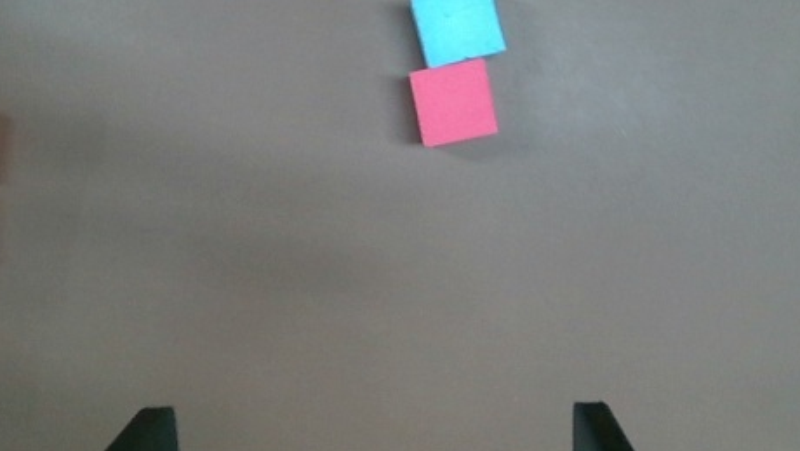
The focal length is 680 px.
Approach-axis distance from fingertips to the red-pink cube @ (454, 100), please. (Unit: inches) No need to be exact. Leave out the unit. 15
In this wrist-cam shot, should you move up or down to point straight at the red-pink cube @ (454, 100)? up
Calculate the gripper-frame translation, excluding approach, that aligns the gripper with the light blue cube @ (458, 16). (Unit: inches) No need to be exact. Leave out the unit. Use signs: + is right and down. 2, -5
